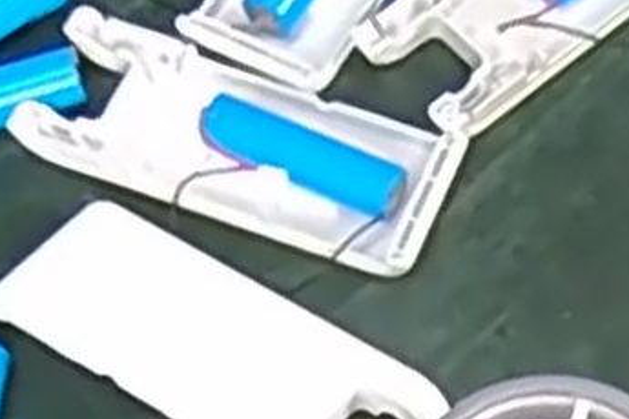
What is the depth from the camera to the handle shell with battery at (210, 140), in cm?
34.6
